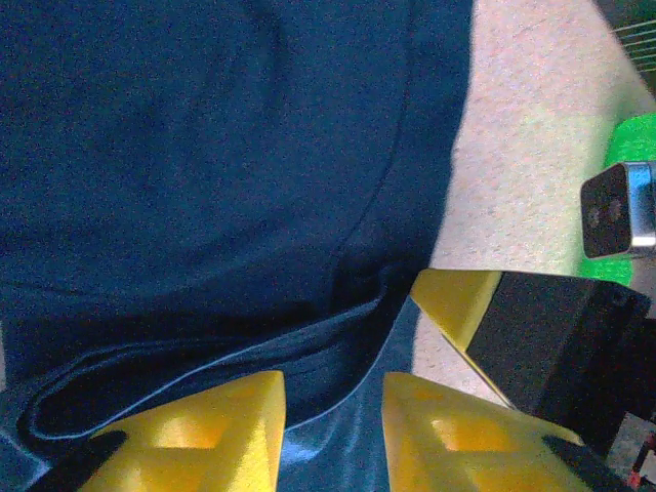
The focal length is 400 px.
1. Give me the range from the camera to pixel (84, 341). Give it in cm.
13.4
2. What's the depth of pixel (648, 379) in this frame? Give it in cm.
13.1
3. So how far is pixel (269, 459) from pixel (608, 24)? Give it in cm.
51.5
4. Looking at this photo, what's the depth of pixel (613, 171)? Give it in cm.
18.4
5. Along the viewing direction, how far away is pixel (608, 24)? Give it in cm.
40.1
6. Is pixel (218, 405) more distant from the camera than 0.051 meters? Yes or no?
Yes.
